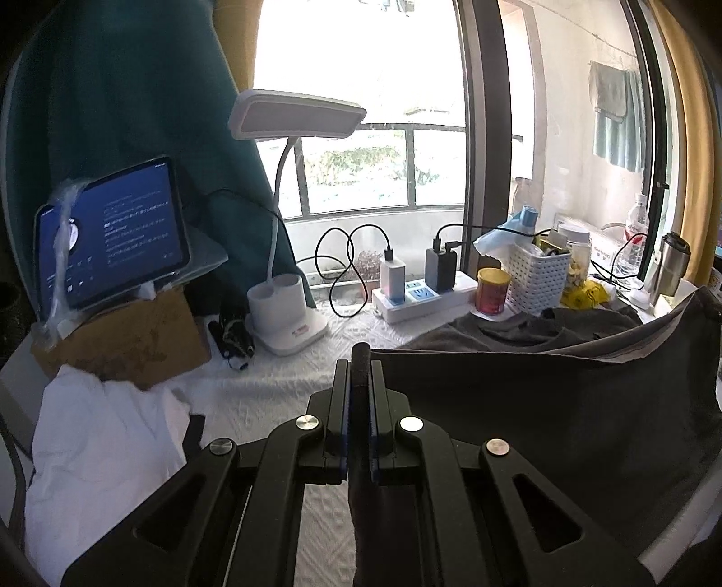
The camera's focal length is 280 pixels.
Question: Find the distance between the table at (271, 393) and the camera.
Answer: ~30.7 cm

Question: From the camera's point of view, which is nearer: pixel (269, 209) or pixel (504, 319)?
Answer: pixel (269, 209)

Question: Is pixel (280, 397) at a shallower depth than pixel (282, 350)? Reply YES or NO.
Answer: YES

Question: If you stretched a string from pixel (269, 209) straight to the table at (271, 393), how long would it be?
Answer: ~23.0 cm

